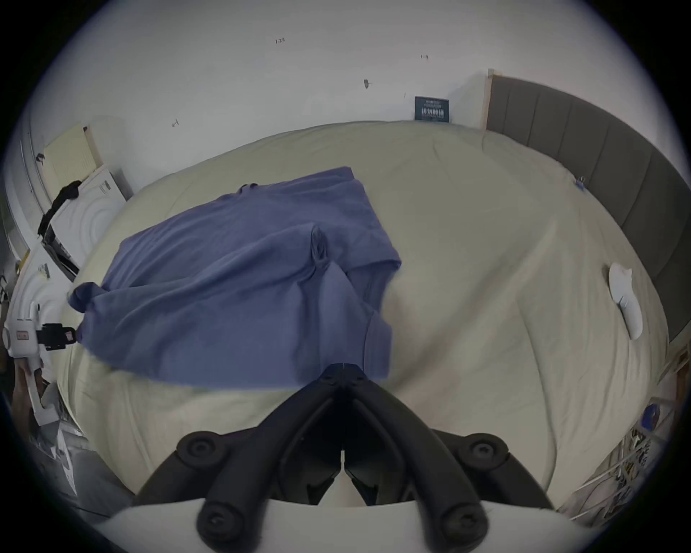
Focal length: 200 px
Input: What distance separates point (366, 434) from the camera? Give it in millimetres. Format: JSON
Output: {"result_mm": 66}
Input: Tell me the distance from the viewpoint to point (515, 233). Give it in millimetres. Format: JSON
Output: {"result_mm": 214}
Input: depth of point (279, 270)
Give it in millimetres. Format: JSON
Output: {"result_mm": 195}
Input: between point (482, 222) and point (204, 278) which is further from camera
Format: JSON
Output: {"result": "point (482, 222)"}
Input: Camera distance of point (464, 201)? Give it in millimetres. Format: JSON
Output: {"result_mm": 262}
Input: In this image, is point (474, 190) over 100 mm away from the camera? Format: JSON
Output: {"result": true}
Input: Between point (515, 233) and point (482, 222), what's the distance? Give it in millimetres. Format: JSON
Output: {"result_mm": 54}
